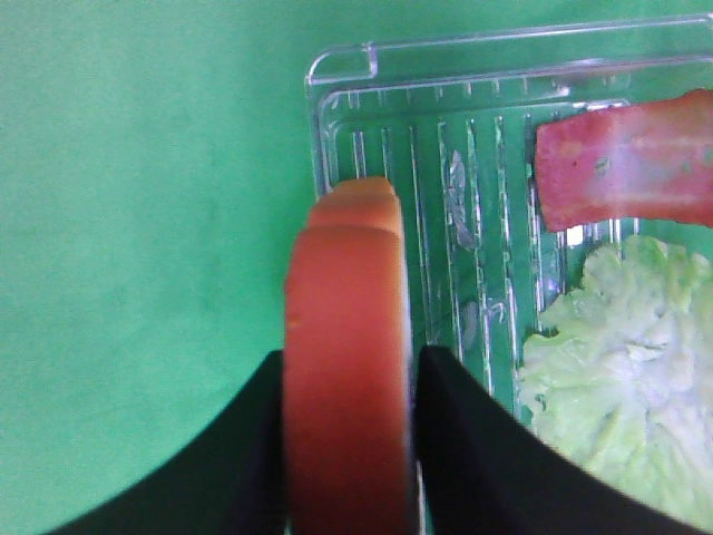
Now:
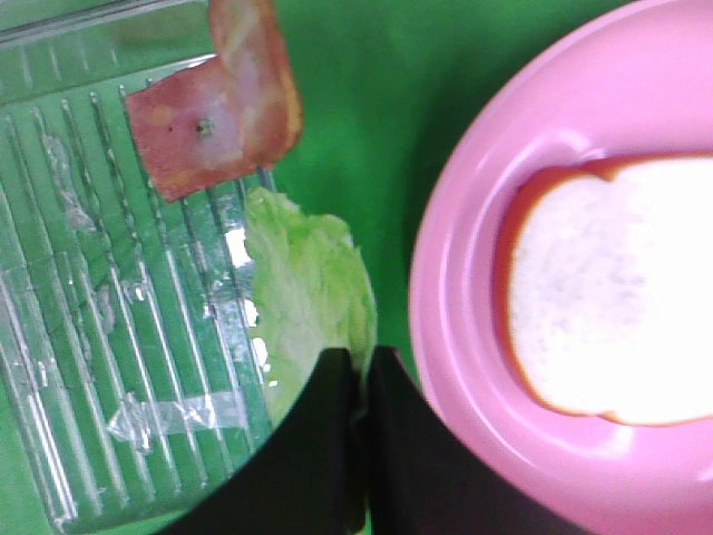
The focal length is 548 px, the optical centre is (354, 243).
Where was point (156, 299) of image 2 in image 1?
[516, 324]
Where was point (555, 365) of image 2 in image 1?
out of view
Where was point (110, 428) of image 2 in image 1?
hidden
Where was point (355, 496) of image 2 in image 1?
on the gripper
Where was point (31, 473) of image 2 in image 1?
hidden
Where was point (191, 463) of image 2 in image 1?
hidden
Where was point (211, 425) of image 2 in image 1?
hidden
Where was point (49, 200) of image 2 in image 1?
[437, 212]
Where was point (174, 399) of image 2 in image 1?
hidden
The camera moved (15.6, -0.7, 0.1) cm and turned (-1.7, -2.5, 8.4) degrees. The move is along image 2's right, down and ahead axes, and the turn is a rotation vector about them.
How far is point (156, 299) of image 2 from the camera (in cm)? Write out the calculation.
Same point in image 1: (516, 324)
Lens distortion: small
With the camera's turn undone = (516, 324) rotated by (1.7, 2.5, -8.4) degrees = (551, 282)
Shift in x = 551 - 156 = 395 px
Pixels from centre = 551 - 354 = 197 px
Depth = (focal length * move right - pixels from centre * move ahead) / shift = (548 * 15.6 - 197 * 0.1) / 395 = (8548.8 - 19.7) / 395 = 8529.1 / 395 = 21.6 cm
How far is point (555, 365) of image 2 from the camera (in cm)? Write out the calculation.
Same point in image 1: out of view, so can't triangulate
Depth: about 20.4 cm
